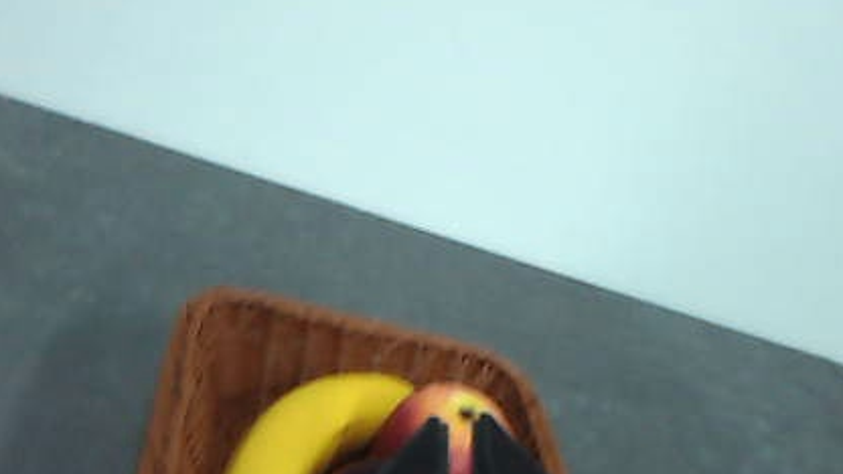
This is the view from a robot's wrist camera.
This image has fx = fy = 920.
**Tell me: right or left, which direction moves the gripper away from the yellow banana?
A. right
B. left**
A

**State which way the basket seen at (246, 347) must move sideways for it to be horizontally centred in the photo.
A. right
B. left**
A

